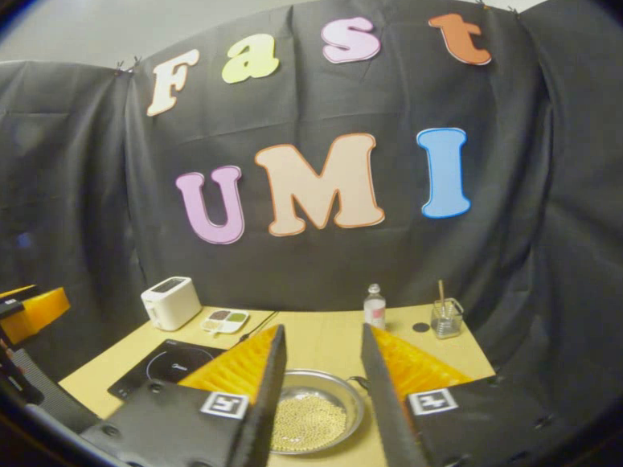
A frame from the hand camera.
Roughly how far is the dark handle at (360, 381) from the wooden table at (320, 334) in the actual scene?
26.4 cm
Roughly how far is point (198, 128) from the cooktop at (171, 366) in the actual scene?
85.5 cm
Roughly how far is point (331, 385) from point (348, 235) in the actual scene?
50.8 cm
Roughly how far is point (313, 409) from point (352, 209) in the actual scene?
64.0 cm
